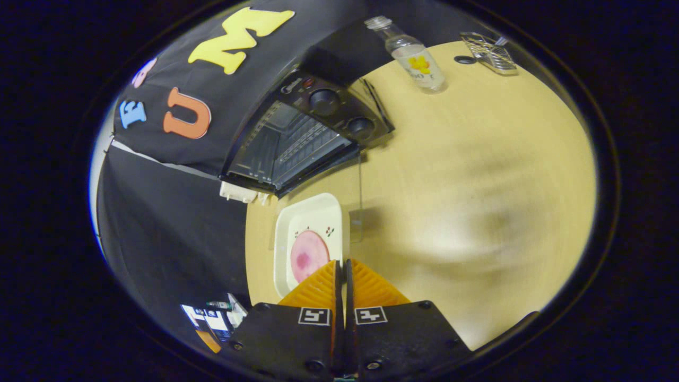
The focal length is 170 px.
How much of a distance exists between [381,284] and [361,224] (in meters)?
0.177

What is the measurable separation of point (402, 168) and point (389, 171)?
0.023 m

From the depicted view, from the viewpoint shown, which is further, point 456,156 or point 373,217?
point 373,217

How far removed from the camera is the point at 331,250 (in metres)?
0.157

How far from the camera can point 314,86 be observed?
0.513ft

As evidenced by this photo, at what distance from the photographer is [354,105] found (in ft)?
0.633

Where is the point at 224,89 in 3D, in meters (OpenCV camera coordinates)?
(-0.398, -0.408, 0.369)

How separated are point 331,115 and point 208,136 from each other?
64.4cm

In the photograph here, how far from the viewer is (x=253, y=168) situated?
40.7 cm

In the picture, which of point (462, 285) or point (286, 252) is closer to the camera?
point (462, 285)

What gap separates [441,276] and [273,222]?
1.643ft

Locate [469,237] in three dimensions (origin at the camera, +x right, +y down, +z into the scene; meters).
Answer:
(0.152, 0.058, 0.153)

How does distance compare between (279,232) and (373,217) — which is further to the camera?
(373,217)

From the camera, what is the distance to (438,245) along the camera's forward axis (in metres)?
0.178

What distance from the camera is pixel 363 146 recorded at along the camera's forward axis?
11.17 inches

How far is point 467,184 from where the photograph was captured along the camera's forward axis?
16.9cm

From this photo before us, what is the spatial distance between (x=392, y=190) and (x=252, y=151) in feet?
1.260

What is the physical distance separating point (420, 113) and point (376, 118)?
0.094 meters

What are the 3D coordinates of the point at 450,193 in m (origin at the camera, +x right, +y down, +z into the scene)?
(0.139, -0.001, 0.184)

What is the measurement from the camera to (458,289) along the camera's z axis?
0.454ft

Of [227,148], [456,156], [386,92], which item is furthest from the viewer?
[227,148]

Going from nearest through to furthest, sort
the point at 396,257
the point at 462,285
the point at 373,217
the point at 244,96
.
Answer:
the point at 462,285 < the point at 396,257 < the point at 373,217 < the point at 244,96

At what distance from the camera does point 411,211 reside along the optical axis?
0.718 ft
